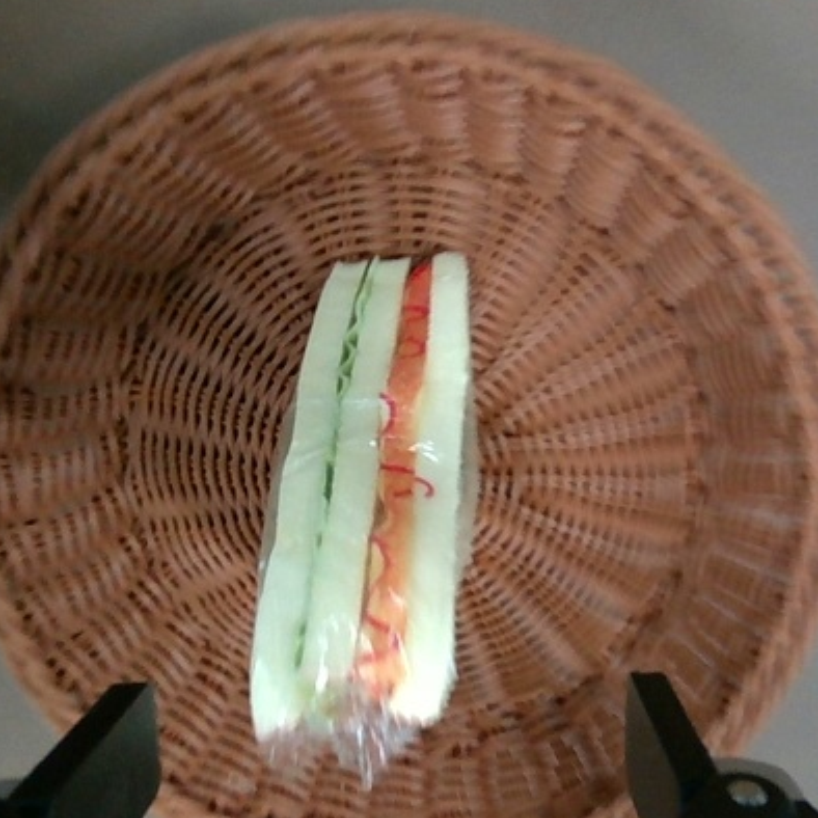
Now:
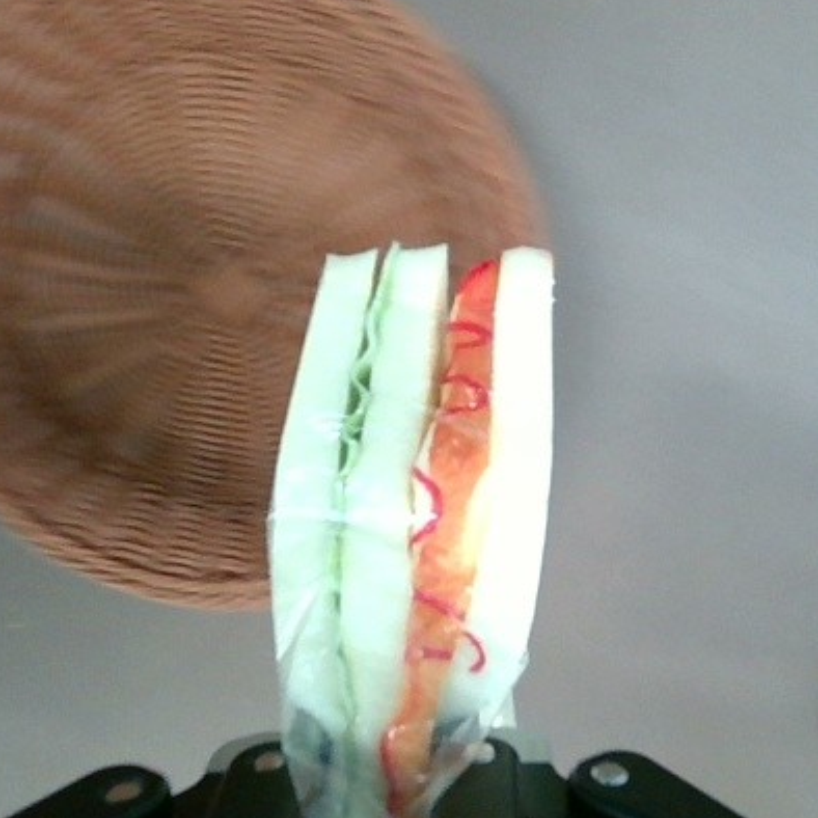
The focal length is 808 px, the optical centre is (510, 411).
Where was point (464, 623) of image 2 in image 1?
moved
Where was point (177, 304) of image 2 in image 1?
hidden
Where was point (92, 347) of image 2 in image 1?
[198, 468]
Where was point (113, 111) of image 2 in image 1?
[340, 204]
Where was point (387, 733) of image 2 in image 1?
moved
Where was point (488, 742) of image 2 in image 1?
on the gripper
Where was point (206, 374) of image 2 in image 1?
hidden
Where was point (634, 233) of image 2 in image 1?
out of view
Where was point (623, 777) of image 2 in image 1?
on the gripper
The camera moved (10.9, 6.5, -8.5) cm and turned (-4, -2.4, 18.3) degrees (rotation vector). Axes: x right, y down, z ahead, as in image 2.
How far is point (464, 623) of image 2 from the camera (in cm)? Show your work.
Same point in image 1: it moved, so can't triangulate
Estimated depth ~ 11.0 cm
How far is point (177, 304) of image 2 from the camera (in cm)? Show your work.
Same point in image 1: hidden, so can't triangulate
Estimated depth ~ 39.1 cm
